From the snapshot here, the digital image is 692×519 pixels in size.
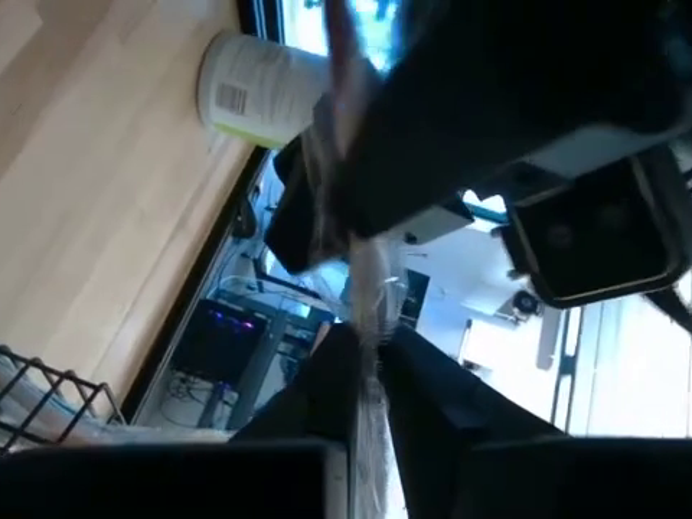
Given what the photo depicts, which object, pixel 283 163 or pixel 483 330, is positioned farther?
pixel 483 330

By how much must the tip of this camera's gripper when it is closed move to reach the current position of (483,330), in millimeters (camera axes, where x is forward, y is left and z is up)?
(3785, -1127, -570)

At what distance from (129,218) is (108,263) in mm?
43

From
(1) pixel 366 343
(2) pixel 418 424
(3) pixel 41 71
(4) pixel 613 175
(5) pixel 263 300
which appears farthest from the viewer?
(5) pixel 263 300

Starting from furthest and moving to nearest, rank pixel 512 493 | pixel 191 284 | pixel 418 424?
1. pixel 191 284
2. pixel 418 424
3. pixel 512 493

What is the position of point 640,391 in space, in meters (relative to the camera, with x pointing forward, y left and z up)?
(3.176, -1.980, -0.887)

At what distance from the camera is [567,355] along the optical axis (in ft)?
11.727

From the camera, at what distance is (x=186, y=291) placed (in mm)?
576

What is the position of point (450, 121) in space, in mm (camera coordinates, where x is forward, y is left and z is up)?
(85, -19, 25)

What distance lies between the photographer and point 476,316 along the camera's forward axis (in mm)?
3881

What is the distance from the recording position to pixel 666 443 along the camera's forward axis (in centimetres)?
3.6

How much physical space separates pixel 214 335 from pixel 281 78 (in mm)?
2497

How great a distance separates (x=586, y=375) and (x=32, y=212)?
152.41 inches

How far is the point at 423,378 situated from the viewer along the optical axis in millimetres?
76

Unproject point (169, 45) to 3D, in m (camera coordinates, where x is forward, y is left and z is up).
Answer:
(0.385, 0.148, 0.180)

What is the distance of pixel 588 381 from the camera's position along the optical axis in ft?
11.418

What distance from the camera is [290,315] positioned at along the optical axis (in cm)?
300.3

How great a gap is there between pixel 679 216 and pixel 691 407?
3.591m

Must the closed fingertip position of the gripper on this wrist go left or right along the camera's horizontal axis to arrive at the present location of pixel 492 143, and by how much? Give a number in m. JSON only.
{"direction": "right", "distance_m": 0.019}

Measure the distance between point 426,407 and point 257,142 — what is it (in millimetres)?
451

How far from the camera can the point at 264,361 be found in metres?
2.703

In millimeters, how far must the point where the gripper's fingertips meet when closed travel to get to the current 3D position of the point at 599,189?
98

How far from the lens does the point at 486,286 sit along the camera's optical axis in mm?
3813

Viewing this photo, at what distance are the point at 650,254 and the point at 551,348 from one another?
3.878 m

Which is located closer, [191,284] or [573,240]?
[573,240]

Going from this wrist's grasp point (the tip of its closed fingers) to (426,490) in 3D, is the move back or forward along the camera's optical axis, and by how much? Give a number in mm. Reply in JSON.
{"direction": "back", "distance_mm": 38}
